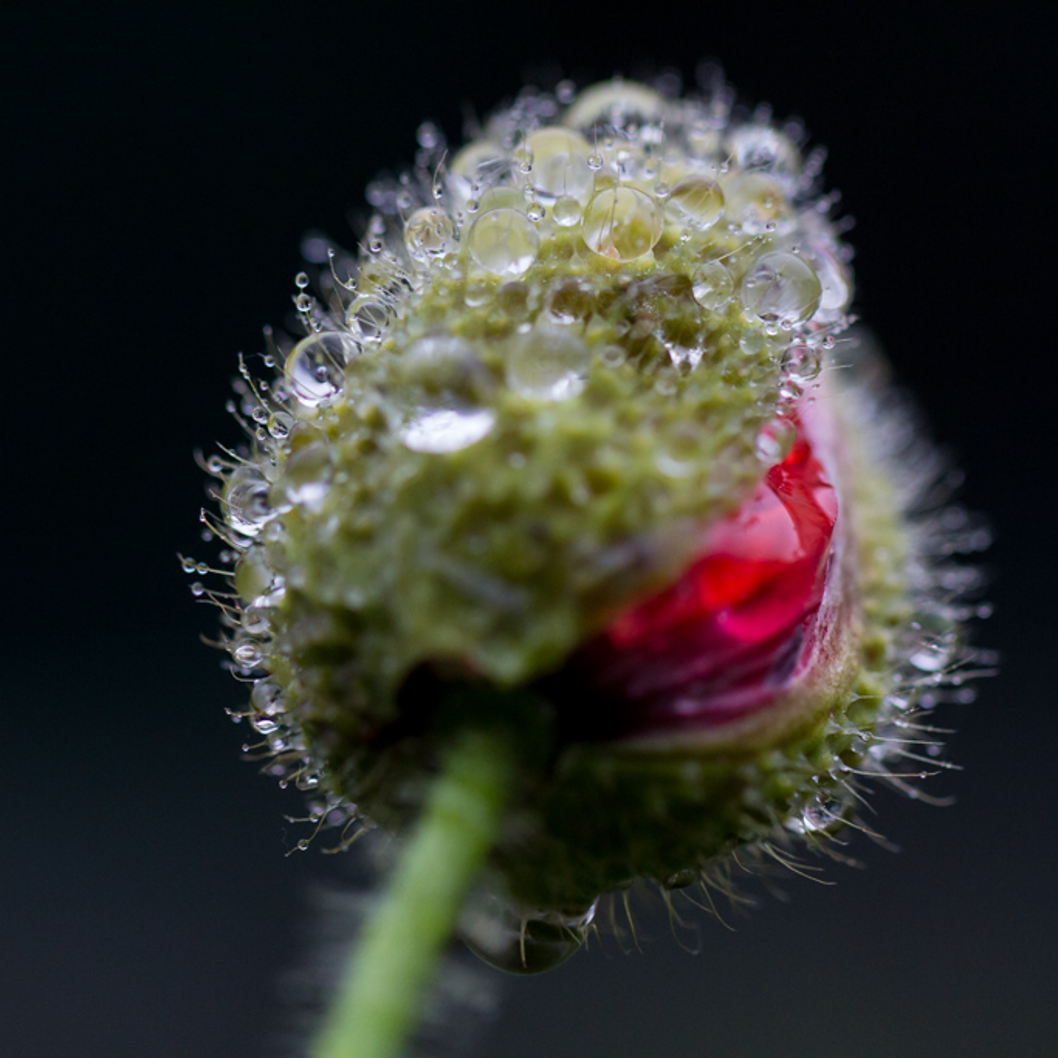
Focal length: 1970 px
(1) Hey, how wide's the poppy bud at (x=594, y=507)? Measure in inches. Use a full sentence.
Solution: The poppy bud at (x=594, y=507) has a width of 0.7 inches.
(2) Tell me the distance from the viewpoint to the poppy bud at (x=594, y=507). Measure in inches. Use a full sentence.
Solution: The distance from the camera to the poppy bud at (x=594, y=507) is 1.6 inches.
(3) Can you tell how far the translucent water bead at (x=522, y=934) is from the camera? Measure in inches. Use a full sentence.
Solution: Relative to the camera, the translucent water bead at (x=522, y=934) sits at a depth of 1.9 inches.
